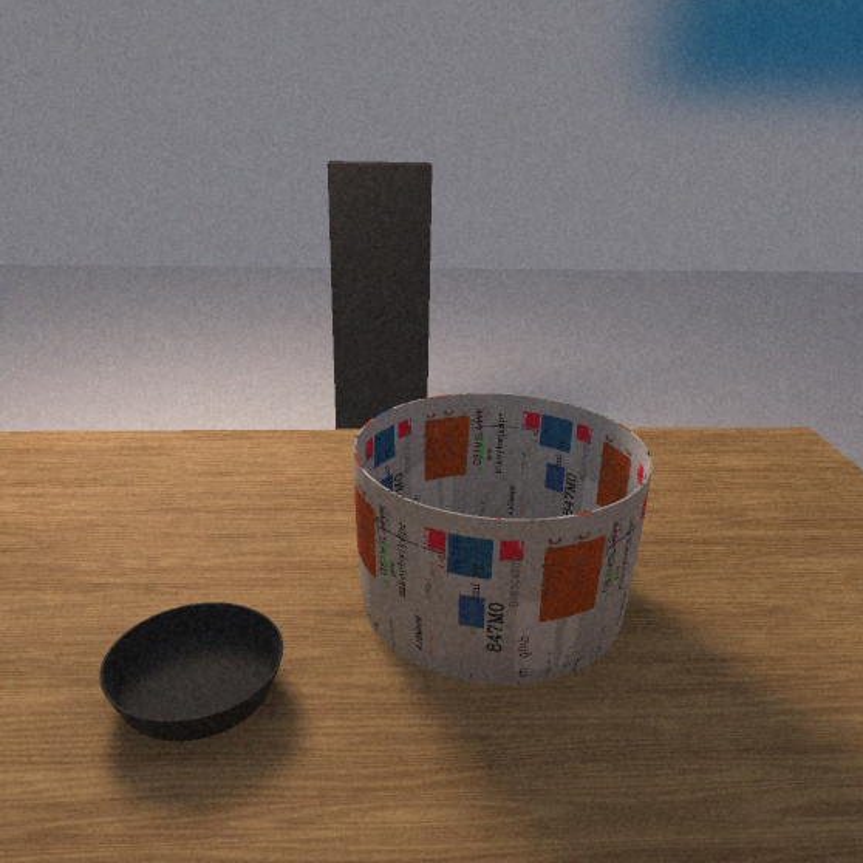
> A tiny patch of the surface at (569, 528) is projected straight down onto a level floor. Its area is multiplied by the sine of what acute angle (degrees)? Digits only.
0
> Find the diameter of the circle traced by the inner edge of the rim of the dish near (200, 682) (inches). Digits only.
3
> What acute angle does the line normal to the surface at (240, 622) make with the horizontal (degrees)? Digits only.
20
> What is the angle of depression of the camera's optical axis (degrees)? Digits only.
24
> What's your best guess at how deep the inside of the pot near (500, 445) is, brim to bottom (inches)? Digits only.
4
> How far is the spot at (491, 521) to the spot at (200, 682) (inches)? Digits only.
6
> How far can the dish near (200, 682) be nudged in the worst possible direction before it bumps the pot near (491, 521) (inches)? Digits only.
2
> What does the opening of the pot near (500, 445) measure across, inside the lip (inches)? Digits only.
6
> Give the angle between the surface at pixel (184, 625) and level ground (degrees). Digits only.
69
